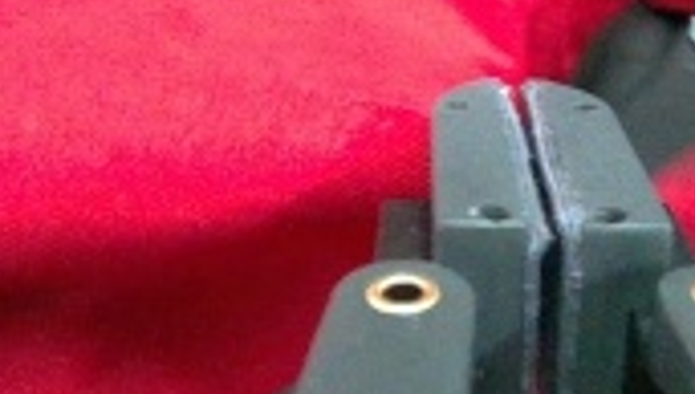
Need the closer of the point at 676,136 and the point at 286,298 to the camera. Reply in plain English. Of the two, the point at 676,136 and the point at 286,298, the one nearest the camera is the point at 286,298.
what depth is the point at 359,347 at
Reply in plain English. The distance from the camera to the point at 359,347 comes out to 7.0cm.
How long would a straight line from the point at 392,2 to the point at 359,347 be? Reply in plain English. The distance separating the point at 392,2 and the point at 359,347 is roughly 12.9cm.
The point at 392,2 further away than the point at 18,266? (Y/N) Y
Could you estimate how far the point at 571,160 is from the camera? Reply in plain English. The point at 571,160 sits 9.7cm from the camera.
